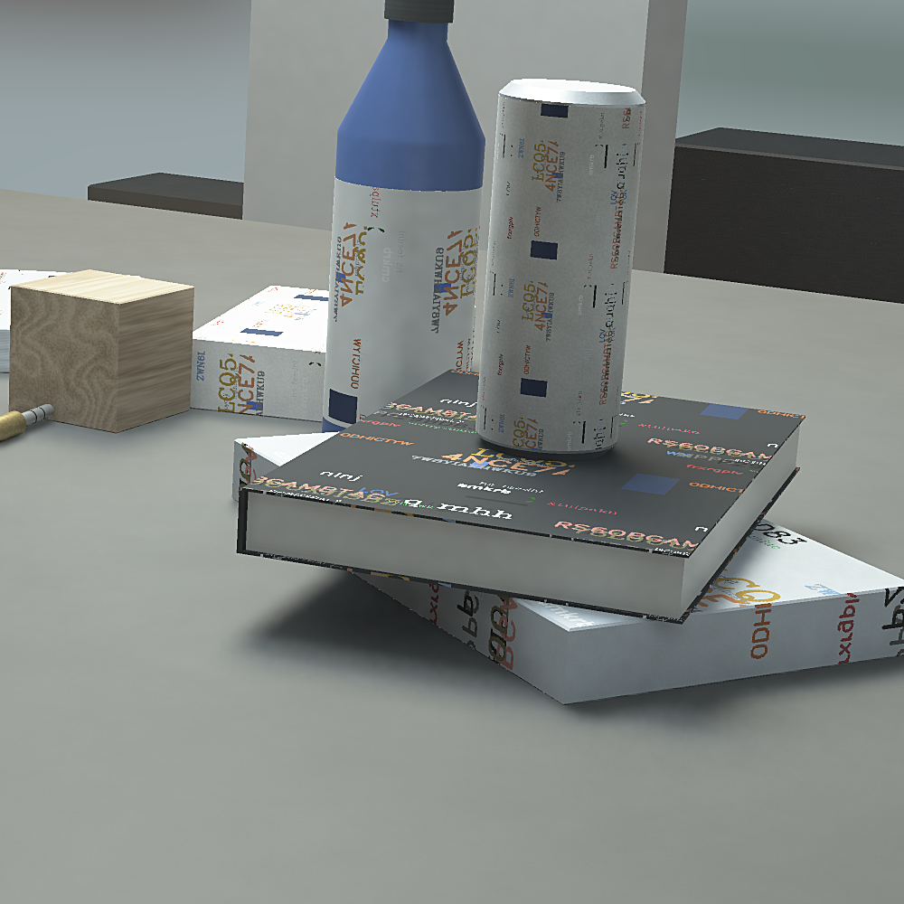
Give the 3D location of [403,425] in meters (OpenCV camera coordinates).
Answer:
(-0.019, -0.010, 0.856)

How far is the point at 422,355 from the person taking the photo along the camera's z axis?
3.206 ft

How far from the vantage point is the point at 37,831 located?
59.3 centimetres

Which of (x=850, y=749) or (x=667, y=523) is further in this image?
(x=667, y=523)

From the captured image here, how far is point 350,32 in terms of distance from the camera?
7.439ft

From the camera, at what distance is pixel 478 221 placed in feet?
3.237

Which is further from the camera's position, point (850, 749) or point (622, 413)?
point (622, 413)

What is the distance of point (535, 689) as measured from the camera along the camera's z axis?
28.49 inches

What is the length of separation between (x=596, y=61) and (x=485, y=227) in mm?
202

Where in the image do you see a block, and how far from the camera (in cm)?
(101, 349), 101.0 cm

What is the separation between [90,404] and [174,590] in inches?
9.43

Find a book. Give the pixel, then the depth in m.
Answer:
(530, 513), 0.745 m

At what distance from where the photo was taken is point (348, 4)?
226.2 cm

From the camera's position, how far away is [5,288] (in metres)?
1.216

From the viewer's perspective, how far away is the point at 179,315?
104.5 cm

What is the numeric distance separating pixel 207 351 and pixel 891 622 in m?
0.409

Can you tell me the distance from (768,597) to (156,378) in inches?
15.15

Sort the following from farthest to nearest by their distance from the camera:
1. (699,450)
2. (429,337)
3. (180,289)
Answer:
(180,289) → (429,337) → (699,450)

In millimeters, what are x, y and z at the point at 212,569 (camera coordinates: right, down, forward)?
(-88, 43, 826)
